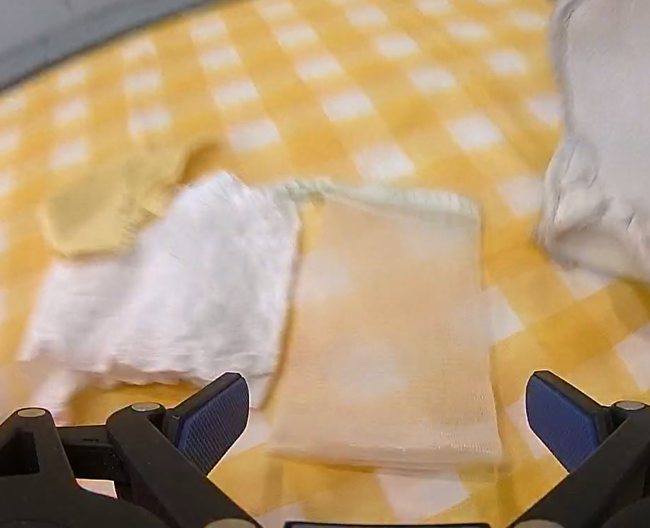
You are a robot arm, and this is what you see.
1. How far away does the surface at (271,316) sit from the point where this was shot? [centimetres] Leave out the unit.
23.2
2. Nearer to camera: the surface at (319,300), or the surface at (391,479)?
surface at (391,479)
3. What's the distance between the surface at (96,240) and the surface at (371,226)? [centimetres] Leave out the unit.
13.4
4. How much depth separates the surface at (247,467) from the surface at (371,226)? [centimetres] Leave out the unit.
6.0
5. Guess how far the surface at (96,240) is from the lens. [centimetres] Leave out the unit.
23.1
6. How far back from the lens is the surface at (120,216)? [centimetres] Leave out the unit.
24.6
